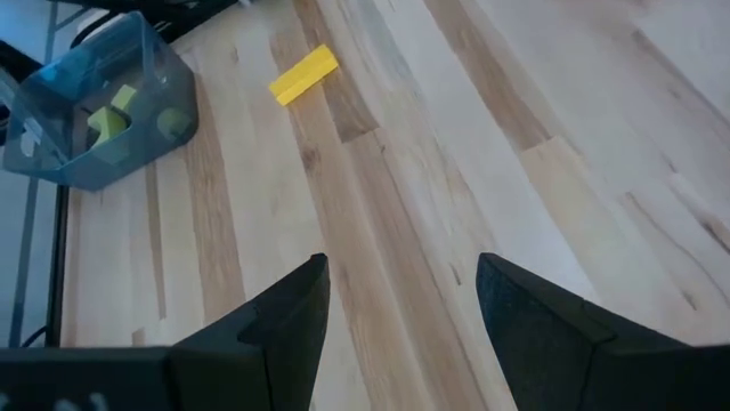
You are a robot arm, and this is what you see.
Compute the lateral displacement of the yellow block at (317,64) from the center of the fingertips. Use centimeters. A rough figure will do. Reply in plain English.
To be in line with the yellow block at (317,64), the fingertips should slide 6 centimeters left.
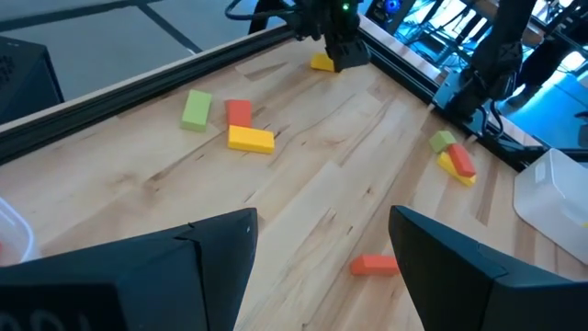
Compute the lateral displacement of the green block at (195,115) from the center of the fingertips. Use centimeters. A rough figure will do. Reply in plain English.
To be in line with the green block at (195,115), the fingertips should slide 14 centimeters left.
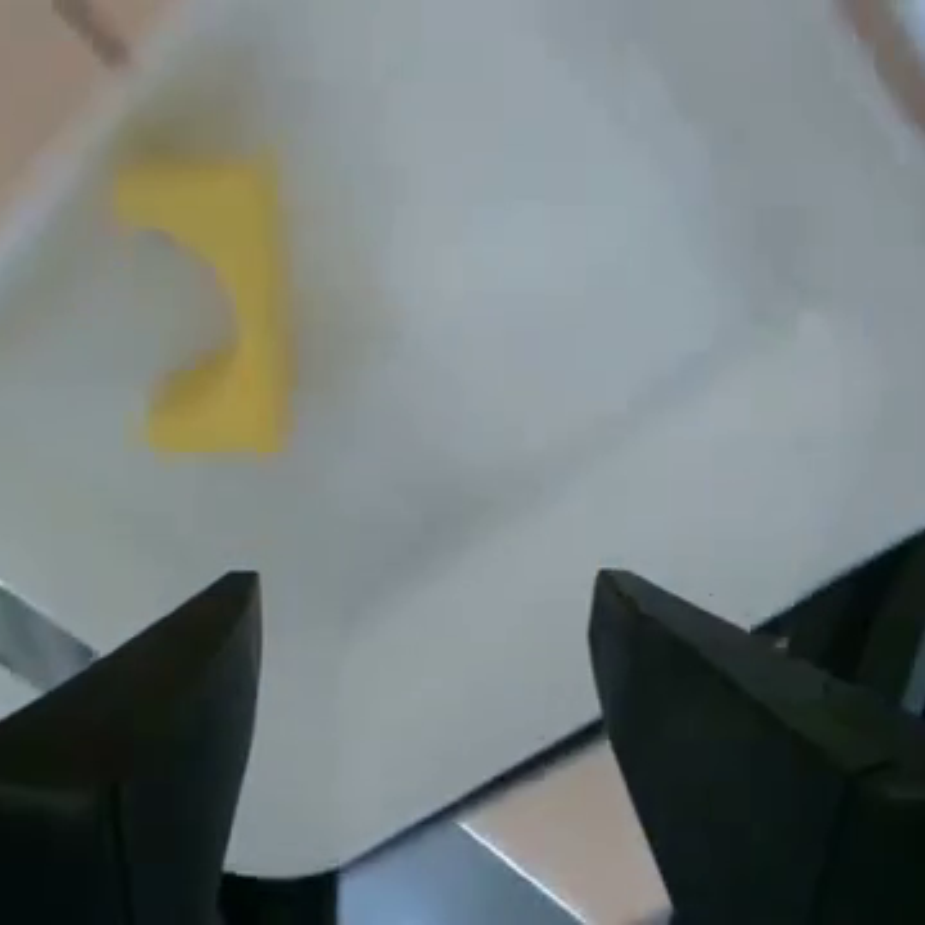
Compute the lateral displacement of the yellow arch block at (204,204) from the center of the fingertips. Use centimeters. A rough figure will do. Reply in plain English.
To be in line with the yellow arch block at (204,204), the fingertips should slide 4 centimeters left.
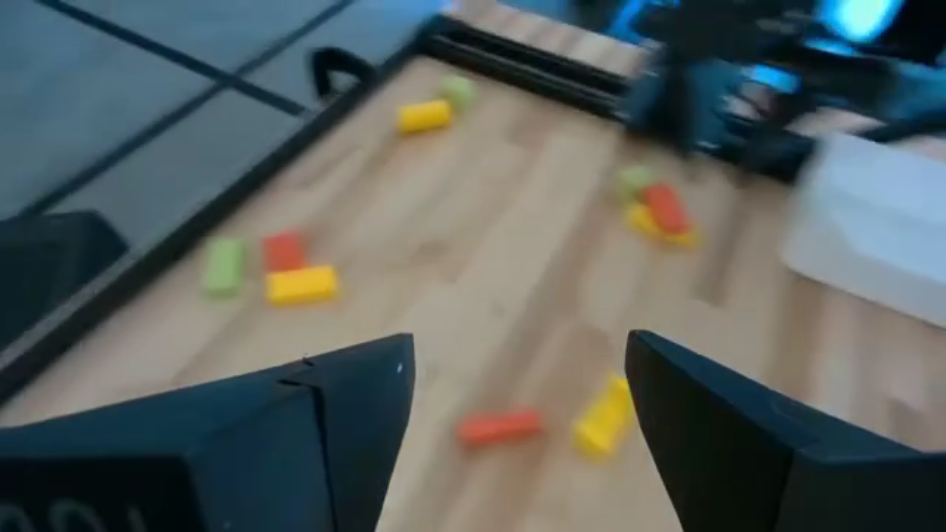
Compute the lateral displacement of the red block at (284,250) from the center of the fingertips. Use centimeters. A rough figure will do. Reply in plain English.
To be in line with the red block at (284,250), the fingertips should slide 20 centimeters left.
